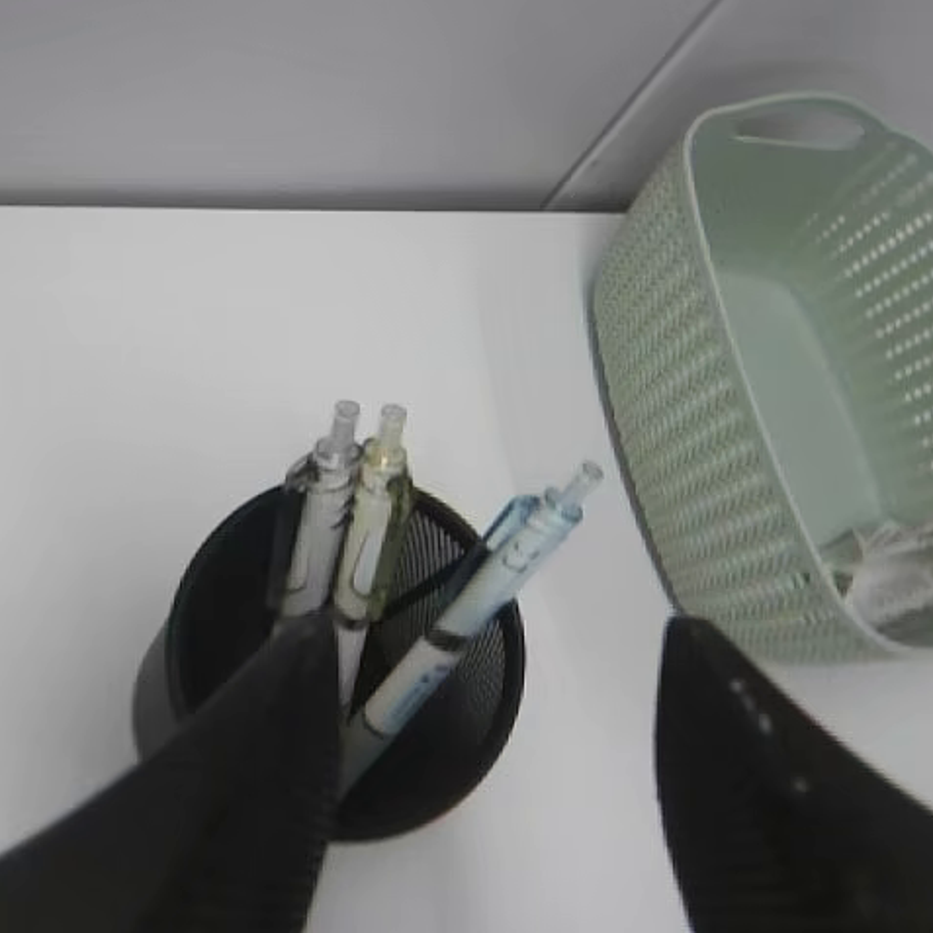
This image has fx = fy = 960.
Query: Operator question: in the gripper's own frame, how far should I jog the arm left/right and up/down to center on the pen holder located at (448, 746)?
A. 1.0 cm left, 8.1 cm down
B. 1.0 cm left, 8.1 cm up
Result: A
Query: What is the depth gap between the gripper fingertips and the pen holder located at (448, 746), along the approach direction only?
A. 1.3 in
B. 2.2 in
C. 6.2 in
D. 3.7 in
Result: D
